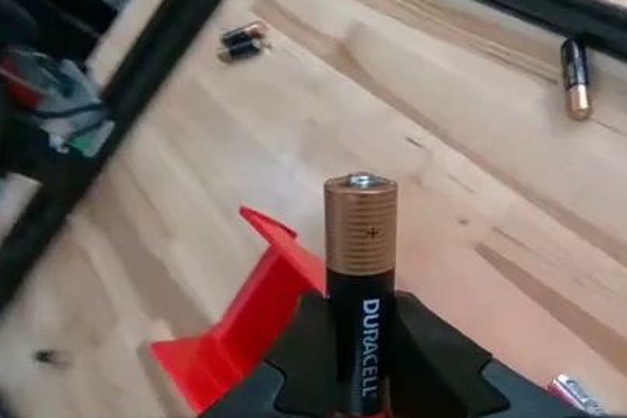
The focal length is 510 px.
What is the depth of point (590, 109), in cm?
29.4
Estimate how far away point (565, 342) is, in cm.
27.0
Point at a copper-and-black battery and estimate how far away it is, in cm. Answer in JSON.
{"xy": [361, 195], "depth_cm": 9.2}
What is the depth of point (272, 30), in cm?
48.3
